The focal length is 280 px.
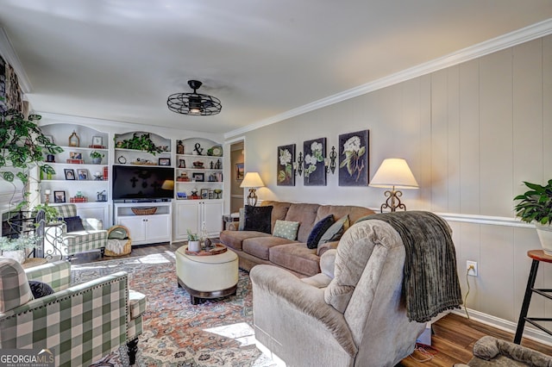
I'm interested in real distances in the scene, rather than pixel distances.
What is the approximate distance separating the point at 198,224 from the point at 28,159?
369 cm

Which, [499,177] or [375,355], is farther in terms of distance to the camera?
[499,177]

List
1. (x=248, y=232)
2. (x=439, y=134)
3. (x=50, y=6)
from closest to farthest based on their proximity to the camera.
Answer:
(x=50, y=6), (x=439, y=134), (x=248, y=232)

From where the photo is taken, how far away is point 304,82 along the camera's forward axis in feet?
11.1

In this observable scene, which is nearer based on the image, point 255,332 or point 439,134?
point 255,332

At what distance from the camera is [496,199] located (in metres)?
2.45

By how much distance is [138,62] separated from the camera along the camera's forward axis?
2.83 m

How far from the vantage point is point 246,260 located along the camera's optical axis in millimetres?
3902

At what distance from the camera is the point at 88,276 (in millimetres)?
3793

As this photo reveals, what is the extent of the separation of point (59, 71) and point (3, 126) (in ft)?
3.64

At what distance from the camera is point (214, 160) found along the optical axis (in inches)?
276

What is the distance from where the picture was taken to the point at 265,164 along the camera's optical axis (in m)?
5.43

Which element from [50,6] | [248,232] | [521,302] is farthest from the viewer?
[248,232]

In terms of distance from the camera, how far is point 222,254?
3.11 m

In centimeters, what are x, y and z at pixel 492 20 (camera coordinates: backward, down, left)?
(-213, -123, -163)

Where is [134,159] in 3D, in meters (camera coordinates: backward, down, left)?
(-5.96, -0.50, 2.98)

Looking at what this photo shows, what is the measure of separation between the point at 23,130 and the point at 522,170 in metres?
4.10

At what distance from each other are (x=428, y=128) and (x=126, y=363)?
3301mm

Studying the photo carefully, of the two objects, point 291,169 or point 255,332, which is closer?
point 255,332

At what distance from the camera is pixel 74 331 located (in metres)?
1.48

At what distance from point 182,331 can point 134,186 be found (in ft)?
13.3

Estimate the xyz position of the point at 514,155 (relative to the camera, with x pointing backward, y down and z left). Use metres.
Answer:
(-2.35, -0.23, -1.98)

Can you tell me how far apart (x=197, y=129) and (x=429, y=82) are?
15.8 ft
